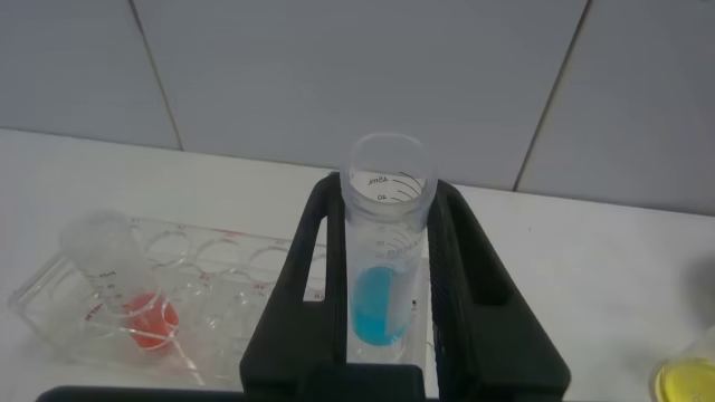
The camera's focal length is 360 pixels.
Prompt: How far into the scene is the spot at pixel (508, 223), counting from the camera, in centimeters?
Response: 36.5 cm

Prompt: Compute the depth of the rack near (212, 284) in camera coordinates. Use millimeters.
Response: 270 mm

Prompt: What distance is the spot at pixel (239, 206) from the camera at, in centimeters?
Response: 38.3 cm

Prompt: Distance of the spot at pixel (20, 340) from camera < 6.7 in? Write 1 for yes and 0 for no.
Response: 0

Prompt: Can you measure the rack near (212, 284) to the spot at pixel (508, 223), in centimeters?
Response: 28.1 cm

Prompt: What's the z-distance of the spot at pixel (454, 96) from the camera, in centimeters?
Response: 34.7 cm

